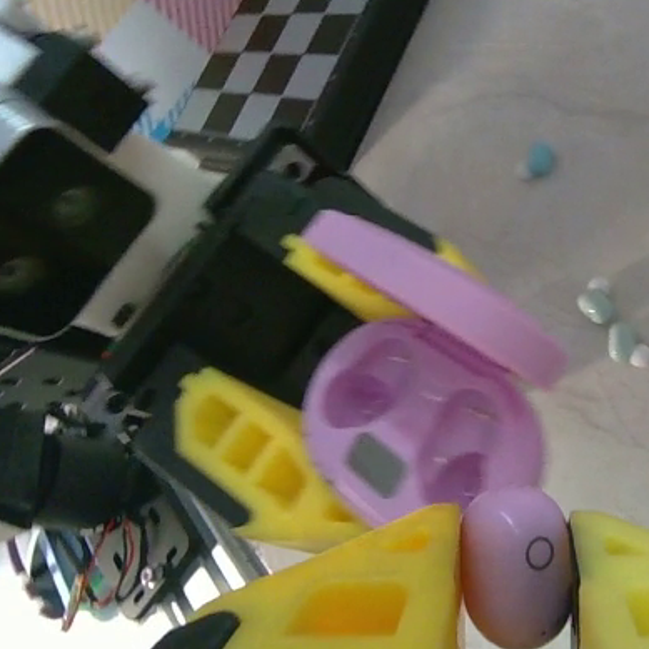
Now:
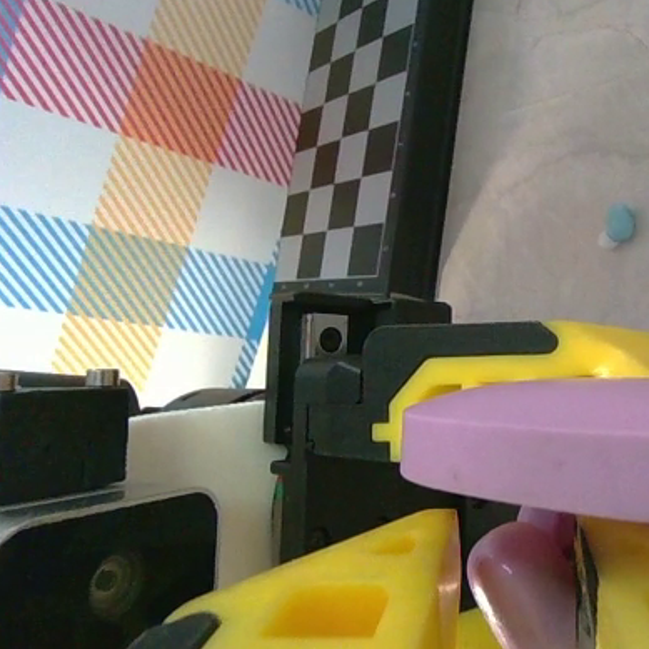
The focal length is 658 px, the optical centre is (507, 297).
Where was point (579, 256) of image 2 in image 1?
[493, 179]
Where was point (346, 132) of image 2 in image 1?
[298, 10]
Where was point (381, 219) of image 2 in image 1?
[313, 96]
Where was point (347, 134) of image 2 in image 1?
[300, 12]
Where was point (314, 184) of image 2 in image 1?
[248, 48]
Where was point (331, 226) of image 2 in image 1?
[256, 90]
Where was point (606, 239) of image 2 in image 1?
[522, 170]
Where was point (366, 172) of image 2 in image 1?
[309, 51]
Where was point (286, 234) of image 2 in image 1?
[201, 86]
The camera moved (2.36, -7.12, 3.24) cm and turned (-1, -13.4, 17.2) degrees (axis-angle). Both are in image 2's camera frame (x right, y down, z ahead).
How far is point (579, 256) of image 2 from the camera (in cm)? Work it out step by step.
In image 1: (493, 179)
Lens distortion: small
Corrected for the turn = (493, 179) rotated by (1, 13.4, -17.2) degrees = (610, 152)
Shift in y = 152 - 256 = -104 px
Pixels from centre = 152 - 297 = -145 px
Depth = (focal length · move down - pixels from centre · move ahead) / shift = (658 · (-7.12) - (-145) · 3.24) / (-104) = (-4684.96 - (-469.8)) / (-104) = -4215.16 / (-104) = 40.5 cm
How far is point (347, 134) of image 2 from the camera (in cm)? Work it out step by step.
In image 1: (300, 12)
Lens distortion: small
Corrected for the turn = (300, 12) rotated by (1, 13.4, -17.2) degrees = (386, 63)
Shift in y = 63 - 134 = -71 px
Pixels from centre = 63 - 297 = -234 px
Depth = (focal length · move down - pixels from centre · move ahead) / shift = (658 · (-7.12) - (-234) · 3.24) / (-71) = (-4684.96 - (-758.16)) / (-71) = -3926.8 / (-71) = 55.3 cm
